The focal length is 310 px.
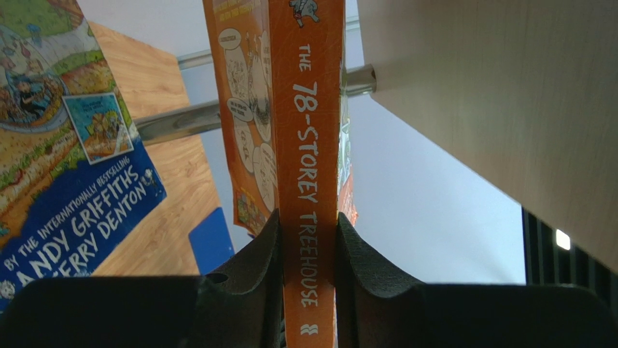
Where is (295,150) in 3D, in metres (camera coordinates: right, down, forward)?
(-0.006, -0.009, 0.108)

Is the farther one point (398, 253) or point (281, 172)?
point (398, 253)

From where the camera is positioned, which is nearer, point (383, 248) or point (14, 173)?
point (14, 173)

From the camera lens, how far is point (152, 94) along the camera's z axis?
0.618 metres

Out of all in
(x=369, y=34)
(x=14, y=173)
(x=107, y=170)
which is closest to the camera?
(x=14, y=173)

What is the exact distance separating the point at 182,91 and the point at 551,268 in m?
1.298

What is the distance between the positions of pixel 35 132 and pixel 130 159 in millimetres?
56

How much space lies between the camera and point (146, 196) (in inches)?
8.40

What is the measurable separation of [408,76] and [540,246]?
1.133m

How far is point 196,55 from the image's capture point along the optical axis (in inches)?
32.63

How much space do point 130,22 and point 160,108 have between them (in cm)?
16.7

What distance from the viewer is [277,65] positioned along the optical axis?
9.7 cm

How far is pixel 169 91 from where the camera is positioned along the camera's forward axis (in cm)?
72.0

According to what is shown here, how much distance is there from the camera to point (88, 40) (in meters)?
0.190

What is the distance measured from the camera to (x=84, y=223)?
16.8 centimetres

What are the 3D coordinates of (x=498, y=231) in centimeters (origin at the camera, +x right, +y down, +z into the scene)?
(60.5, 17.8, 101.8)

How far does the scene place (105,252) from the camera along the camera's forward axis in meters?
0.176

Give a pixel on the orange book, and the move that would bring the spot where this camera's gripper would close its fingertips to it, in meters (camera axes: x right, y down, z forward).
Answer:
[312, 145], offset (0.000, -0.030, -0.041)
